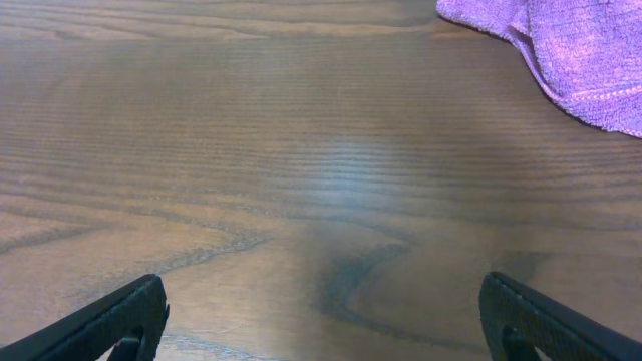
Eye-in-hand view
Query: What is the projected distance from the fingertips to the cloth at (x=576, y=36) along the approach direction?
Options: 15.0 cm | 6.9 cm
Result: 15.0 cm
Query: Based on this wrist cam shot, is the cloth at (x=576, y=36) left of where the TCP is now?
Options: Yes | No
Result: No
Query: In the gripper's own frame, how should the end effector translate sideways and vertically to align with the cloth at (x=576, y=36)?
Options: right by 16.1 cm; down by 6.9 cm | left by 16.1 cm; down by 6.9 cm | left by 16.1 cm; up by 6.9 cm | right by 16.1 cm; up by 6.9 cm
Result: right by 16.1 cm; up by 6.9 cm
